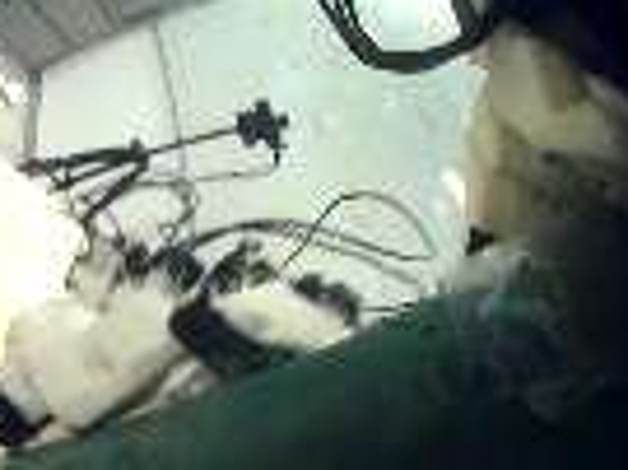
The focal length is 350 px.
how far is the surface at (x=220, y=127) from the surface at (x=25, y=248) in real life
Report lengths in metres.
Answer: 1.24 m
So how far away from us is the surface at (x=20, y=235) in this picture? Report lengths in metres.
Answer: 0.50 m
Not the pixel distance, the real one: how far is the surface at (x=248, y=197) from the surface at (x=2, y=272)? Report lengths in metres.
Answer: 1.09 m
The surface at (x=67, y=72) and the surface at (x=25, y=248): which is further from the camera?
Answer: the surface at (x=67, y=72)
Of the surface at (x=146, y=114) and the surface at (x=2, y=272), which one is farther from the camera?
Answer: the surface at (x=146, y=114)
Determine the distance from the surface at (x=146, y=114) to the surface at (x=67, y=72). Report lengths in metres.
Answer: 0.80 m
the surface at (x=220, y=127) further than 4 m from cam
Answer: no
